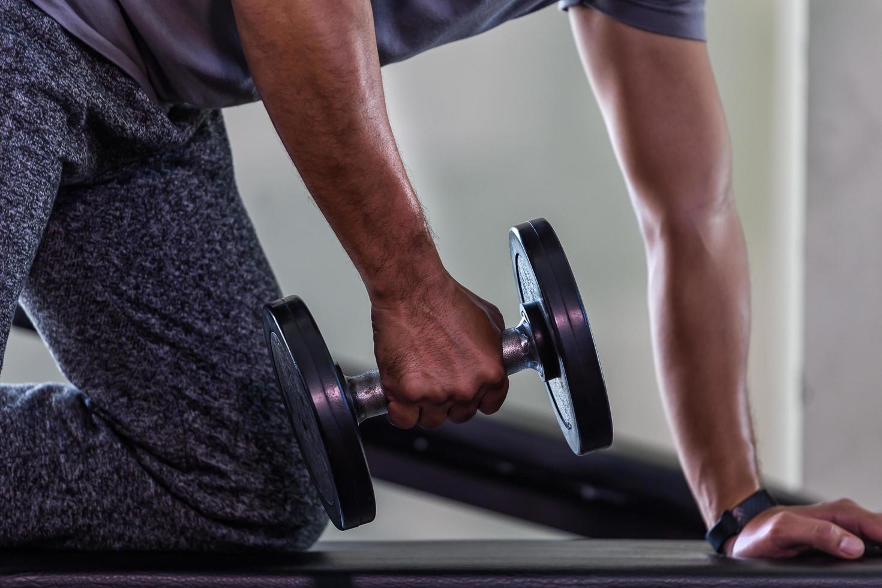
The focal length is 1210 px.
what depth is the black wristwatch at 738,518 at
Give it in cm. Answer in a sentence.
That's 110.3 cm.
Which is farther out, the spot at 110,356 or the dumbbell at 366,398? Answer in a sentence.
The spot at 110,356 is the more distant one.
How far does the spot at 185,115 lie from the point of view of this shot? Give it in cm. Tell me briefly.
About 107.0 cm from the camera.
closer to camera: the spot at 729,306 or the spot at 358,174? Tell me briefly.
The spot at 358,174, it seems.
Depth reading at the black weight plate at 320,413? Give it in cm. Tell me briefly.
87.4 cm, roughly.
